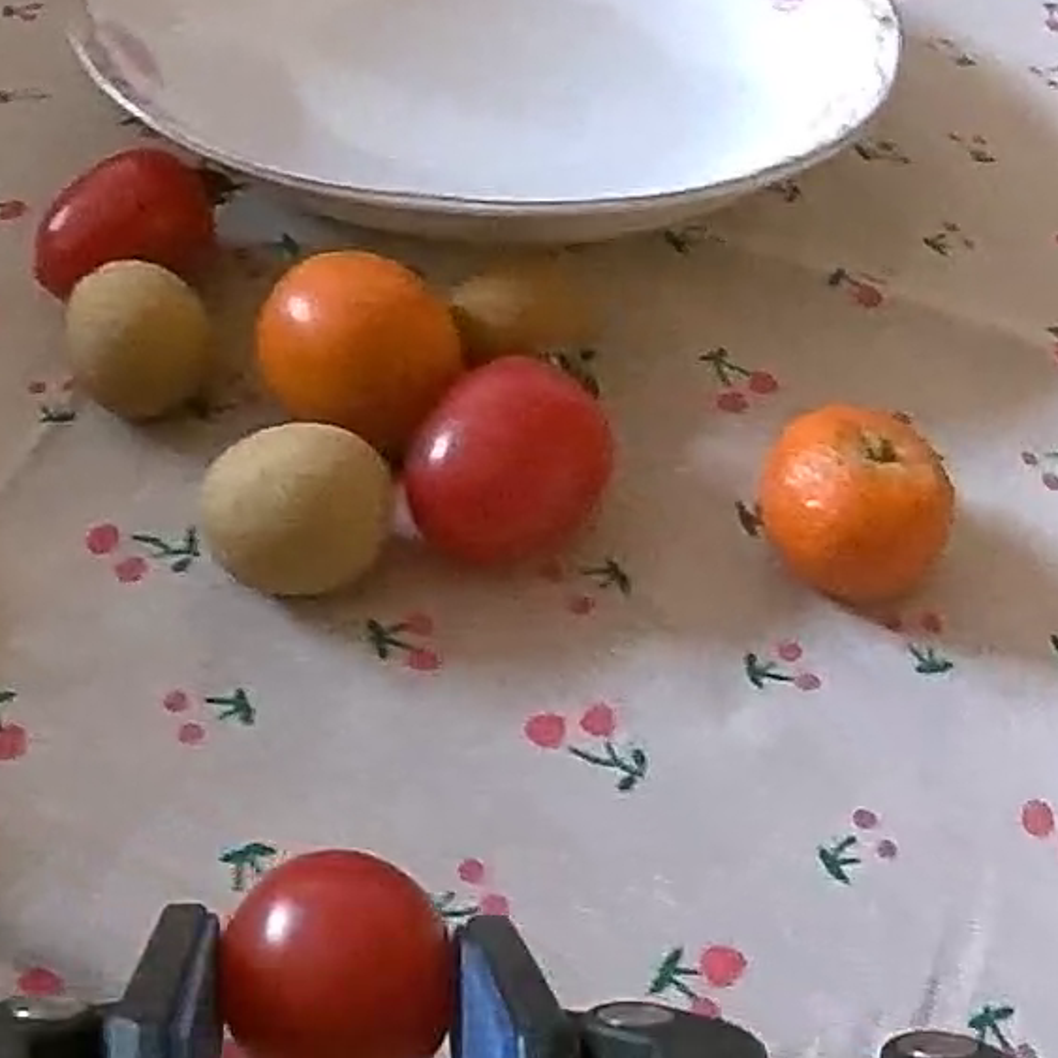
which way does the white flowered plate located at x=455, y=21 move in the image to get to the small round tan fruit located at x=297, y=497, up or down? down
Is the small round tan fruit located at x=297, y=497 less than 0.07 m wide from edge to edge? True or false? true
Horizontally speaking, does the small round tan fruit located at x=297, y=497 need to move left or right to be in the middle of the image? right
compared to the white flowered plate located at x=455, y=21, is the small round tan fruit located at x=297, y=497 farther from or closer to the camera? closer
How far should the small round red cherry tomato located at x=339, y=972 move left/right, up/down and forward/back, in the camera's frame, to reach where the small round tan fruit located at x=297, y=497 is? Answer in metres. Roughly is fine. 0.01 m to the left, 0.05 m up, 0.08 m forward
